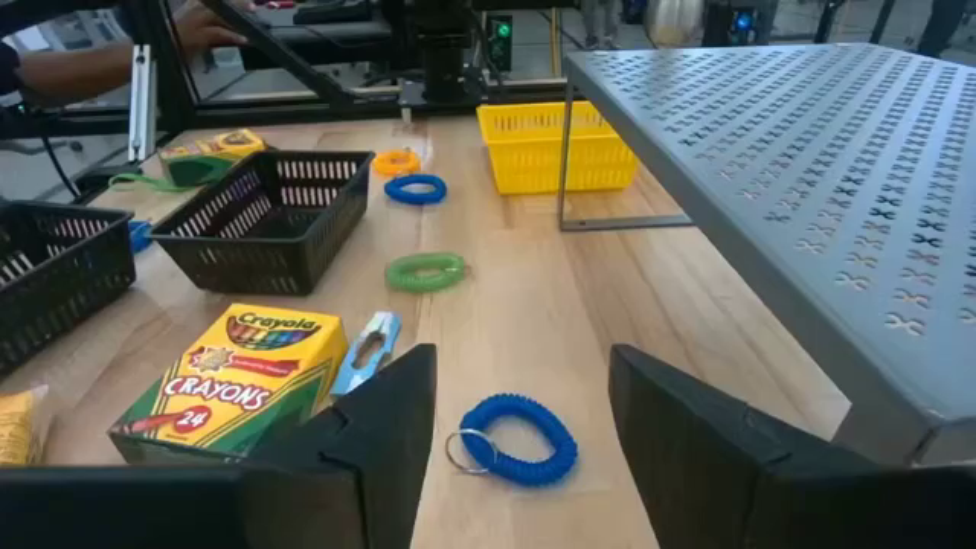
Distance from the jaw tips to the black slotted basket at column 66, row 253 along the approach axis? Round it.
0.19 m
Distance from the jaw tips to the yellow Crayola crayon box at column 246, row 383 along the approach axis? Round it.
0.11 m
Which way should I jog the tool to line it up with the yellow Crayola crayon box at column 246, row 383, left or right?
left
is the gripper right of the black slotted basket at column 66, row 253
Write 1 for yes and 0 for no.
1
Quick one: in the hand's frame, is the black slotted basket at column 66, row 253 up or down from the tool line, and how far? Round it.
0.04 m down
